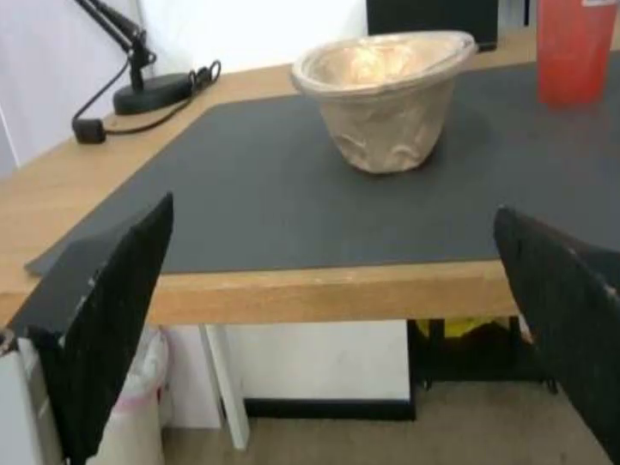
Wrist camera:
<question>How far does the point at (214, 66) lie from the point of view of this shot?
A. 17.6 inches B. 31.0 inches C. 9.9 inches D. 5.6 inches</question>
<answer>B</answer>
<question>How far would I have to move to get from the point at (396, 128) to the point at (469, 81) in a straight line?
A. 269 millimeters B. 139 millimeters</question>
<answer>A</answer>
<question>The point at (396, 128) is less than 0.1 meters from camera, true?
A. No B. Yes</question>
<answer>A</answer>
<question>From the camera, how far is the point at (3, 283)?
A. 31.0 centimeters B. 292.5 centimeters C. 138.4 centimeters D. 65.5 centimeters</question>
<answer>A</answer>
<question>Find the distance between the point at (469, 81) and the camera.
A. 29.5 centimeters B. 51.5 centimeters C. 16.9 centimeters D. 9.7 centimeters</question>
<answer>B</answer>
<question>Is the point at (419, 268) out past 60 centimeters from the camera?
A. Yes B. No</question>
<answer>B</answer>
